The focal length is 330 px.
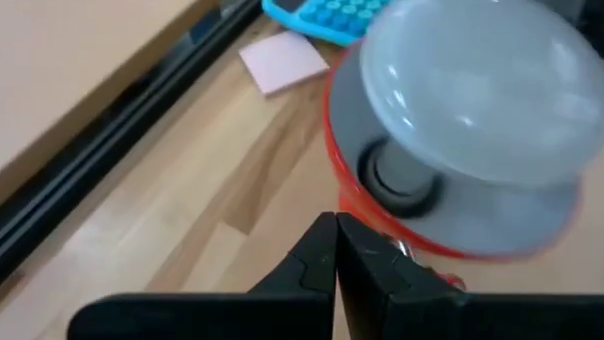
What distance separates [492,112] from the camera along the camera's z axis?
0.104 meters

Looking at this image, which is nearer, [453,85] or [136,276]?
[453,85]

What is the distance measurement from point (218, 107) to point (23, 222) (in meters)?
0.192

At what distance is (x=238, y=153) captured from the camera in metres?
0.302

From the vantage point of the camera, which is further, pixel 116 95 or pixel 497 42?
pixel 116 95

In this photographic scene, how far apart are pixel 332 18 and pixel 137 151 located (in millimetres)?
243

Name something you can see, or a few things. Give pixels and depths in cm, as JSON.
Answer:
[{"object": "blue calculator", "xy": [339, 7], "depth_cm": 35.5}]

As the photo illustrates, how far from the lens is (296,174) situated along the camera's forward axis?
0.287 metres

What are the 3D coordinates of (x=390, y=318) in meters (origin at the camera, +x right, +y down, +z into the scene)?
(0.016, 0.026, 0.057)

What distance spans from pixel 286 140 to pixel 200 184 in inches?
3.43

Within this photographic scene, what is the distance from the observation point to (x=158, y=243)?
264 mm

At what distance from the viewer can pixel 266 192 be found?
0.280m

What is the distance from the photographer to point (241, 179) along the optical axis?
0.948 ft

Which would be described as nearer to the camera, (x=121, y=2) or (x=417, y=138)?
(x=417, y=138)

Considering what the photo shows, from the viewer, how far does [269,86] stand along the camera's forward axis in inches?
13.22

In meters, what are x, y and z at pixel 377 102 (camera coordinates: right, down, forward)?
(0.027, -0.024, 0.116)

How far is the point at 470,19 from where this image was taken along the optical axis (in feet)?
0.390

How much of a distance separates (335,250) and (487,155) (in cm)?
6.2
